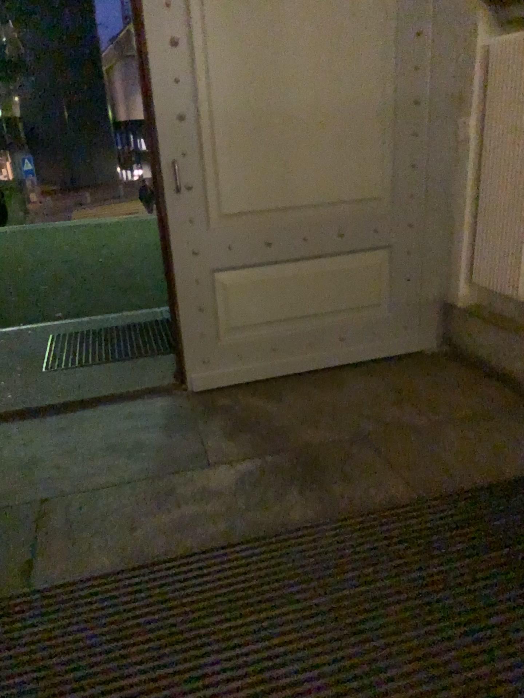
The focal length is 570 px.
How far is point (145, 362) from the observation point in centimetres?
345

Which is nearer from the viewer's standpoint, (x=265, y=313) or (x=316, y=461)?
(x=316, y=461)

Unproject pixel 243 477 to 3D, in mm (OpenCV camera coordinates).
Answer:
(-73, 551, 2328)

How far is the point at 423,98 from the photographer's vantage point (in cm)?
288

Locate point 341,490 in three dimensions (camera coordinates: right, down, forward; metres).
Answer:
(0.31, 0.57, 2.21)

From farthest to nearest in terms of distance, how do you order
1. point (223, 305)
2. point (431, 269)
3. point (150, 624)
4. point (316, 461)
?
point (431, 269) > point (223, 305) > point (316, 461) > point (150, 624)

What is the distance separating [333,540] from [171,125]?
75.6 inches

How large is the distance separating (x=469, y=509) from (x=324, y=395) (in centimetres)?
104

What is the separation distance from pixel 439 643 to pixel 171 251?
6.58 feet

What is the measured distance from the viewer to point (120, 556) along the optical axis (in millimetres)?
1928

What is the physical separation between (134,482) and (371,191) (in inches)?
73.4

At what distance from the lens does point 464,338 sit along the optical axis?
10.5 ft

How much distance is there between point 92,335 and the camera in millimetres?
3949

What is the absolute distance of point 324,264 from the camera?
3.06 meters

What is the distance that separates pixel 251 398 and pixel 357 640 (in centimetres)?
151

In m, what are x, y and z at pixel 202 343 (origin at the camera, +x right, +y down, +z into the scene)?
(-0.31, 0.01, 3.02)

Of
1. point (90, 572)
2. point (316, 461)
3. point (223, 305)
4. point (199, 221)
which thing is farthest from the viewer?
point (223, 305)

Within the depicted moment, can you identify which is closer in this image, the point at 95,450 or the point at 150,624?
the point at 150,624

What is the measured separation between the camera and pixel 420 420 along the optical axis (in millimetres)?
2670

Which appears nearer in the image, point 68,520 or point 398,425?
point 68,520

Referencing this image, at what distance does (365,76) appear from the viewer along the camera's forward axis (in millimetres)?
2789

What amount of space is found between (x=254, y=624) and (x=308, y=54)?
2.41 metres

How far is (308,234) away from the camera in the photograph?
9.78 ft
